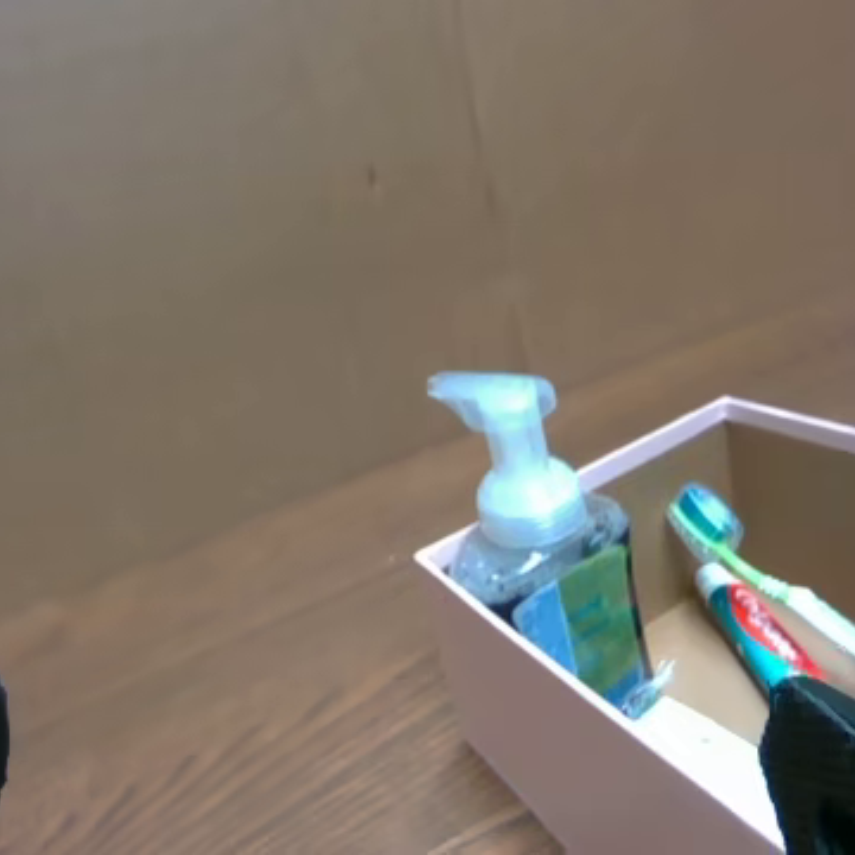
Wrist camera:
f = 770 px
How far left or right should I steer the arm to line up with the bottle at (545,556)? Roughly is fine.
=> 6 cm right.
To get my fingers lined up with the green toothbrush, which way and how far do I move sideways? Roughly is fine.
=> 15 cm right.
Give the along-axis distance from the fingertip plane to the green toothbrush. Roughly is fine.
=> 23 cm.
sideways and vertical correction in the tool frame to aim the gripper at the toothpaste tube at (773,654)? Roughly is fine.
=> 17 cm right, then 16 cm down.
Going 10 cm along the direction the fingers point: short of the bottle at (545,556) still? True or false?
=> True.
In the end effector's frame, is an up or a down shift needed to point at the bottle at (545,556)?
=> Down.
